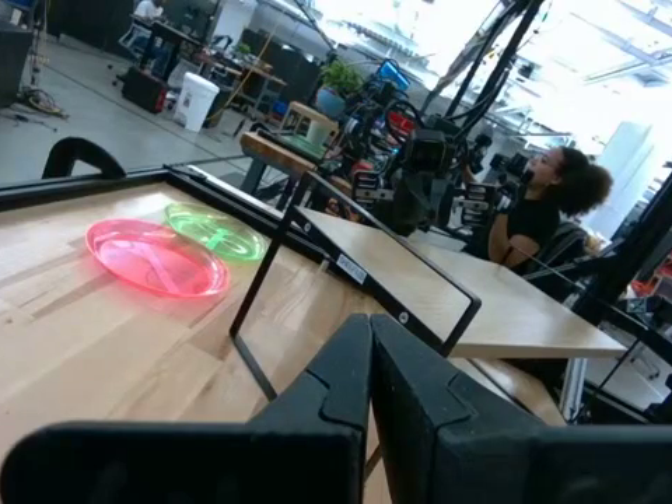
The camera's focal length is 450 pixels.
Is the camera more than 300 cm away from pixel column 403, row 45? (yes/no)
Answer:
Yes.
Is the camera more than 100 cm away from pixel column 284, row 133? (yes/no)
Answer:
Yes.
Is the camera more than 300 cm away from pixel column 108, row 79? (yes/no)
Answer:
Yes.
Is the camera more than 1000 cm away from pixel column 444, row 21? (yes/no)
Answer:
No.
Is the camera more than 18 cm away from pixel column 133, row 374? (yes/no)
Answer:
Yes.
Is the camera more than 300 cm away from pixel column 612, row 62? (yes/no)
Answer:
Yes.
